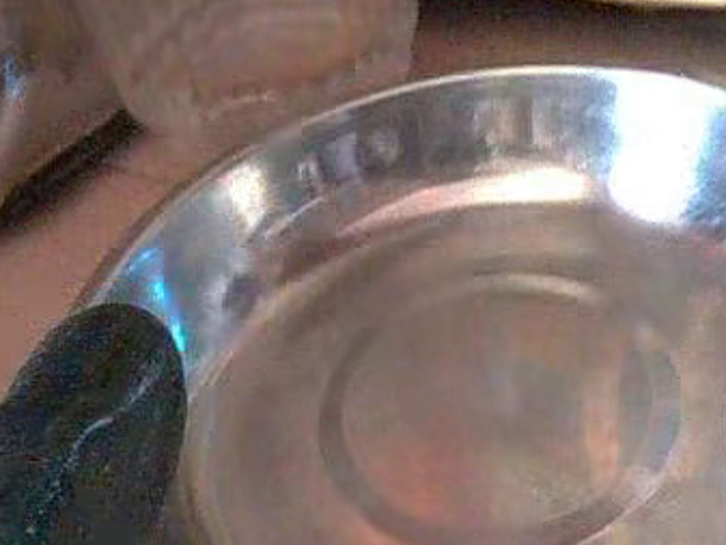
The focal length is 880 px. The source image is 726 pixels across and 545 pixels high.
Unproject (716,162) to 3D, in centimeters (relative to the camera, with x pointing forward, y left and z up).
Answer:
(17.8, -7.4, 2.3)

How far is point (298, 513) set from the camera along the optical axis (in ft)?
0.532

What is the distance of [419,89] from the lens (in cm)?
20.5

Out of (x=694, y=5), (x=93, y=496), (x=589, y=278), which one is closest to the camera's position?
(x=93, y=496)

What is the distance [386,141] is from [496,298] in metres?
0.047

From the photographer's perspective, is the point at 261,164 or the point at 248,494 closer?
the point at 248,494

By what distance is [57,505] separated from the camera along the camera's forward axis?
6.7cm

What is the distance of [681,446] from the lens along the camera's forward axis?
0.505ft

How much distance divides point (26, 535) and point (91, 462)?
0.010 meters

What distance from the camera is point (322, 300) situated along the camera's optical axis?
0.200 m

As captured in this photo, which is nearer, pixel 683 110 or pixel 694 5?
pixel 683 110

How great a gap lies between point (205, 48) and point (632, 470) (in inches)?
6.99

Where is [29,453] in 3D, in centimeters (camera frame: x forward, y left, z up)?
(7.1, 2.7, -1.5)

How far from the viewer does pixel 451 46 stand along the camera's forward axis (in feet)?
0.907

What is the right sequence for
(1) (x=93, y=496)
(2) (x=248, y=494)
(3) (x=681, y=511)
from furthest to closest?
(2) (x=248, y=494), (3) (x=681, y=511), (1) (x=93, y=496)

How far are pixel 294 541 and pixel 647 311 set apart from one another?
0.282ft

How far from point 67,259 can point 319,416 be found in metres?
0.107

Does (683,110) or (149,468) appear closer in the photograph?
(149,468)

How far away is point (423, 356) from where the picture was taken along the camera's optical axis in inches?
7.34

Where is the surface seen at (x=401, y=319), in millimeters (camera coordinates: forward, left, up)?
(194, -9, -11)

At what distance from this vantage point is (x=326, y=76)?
0.837ft

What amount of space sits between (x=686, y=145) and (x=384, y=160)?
6.9cm

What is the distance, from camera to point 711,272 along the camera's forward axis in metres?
0.175
